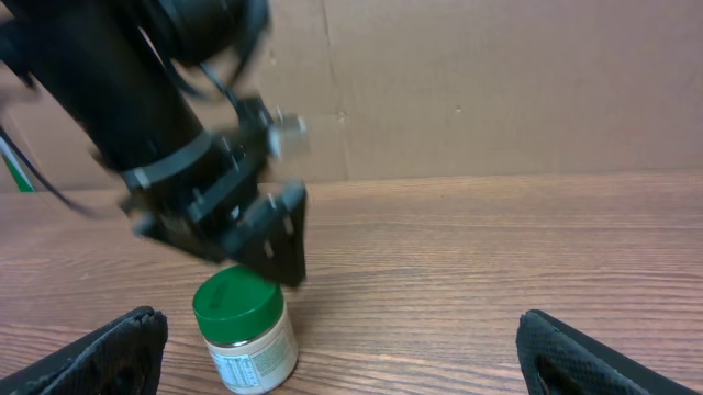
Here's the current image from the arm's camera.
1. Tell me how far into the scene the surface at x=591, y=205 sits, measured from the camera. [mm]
about 475 millimeters
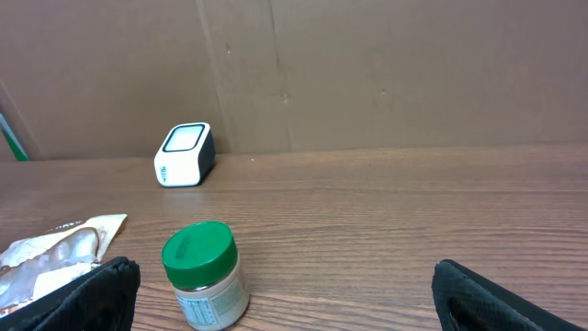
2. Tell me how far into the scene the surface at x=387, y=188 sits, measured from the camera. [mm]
about 476 millimeters
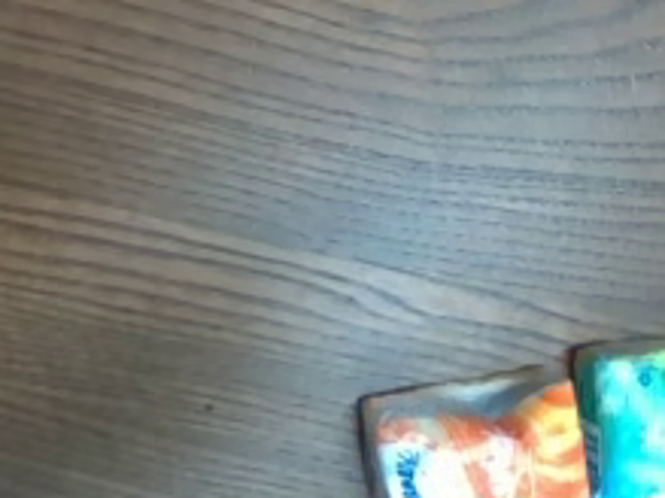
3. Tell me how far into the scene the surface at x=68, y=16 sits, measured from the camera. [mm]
about 347 millimeters
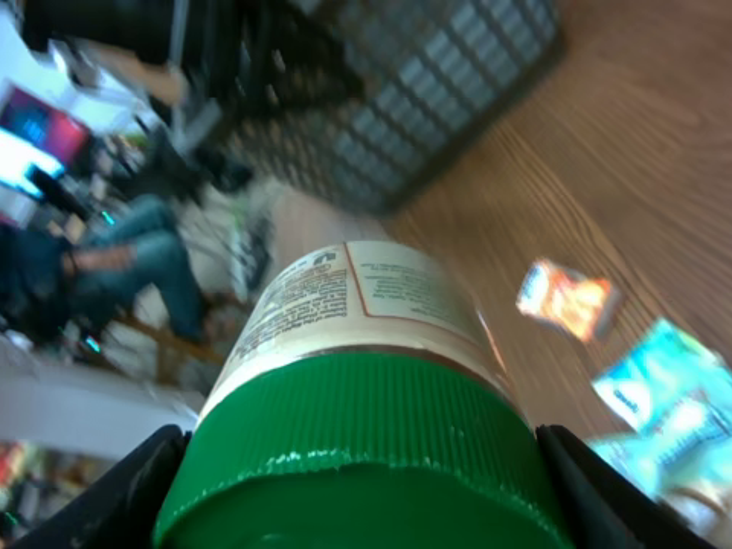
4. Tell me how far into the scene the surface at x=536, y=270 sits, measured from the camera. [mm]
about 439 millimeters
